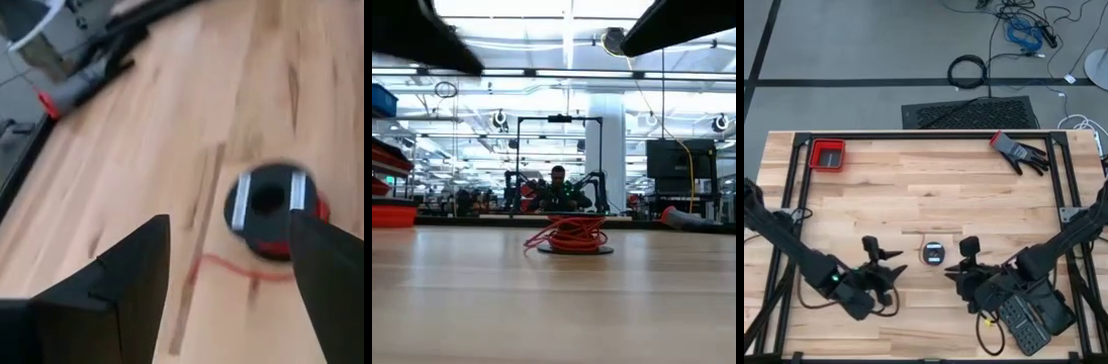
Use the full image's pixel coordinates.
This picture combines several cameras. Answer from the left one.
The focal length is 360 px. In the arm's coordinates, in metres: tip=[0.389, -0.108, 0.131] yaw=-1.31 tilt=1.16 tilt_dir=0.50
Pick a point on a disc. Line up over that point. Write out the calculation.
Disc: at (273, 207)
Where the gripper would land: (339, 354)
Offset right in the image ≈ -0.013 m
Offset up in the image ≈ 0.087 m
Image right, in the arm's axes = (cos(yaw), sin(yaw)) = (cos(-1.31), sin(-1.31)) = (0.258, -0.966)
Image up, in the arm's axes = (-sin(yaw), cos(yaw)) = (0.966, 0.258)
Move = offset right * image right + offset up * image up = -0.013 * (0.258, -0.966) + 0.087 * (0.966, 0.258) = (0.081, 0.035) m
Goal = tip + move = (0.389, -0.108) + (0.081, 0.035) = (0.470, -0.073) m
Distance to move = sqrt(0.081^2 + 0.035^2) = 0.088 m
Lined up already (within 0.02 m)? 0.088 >= 0.02, so no
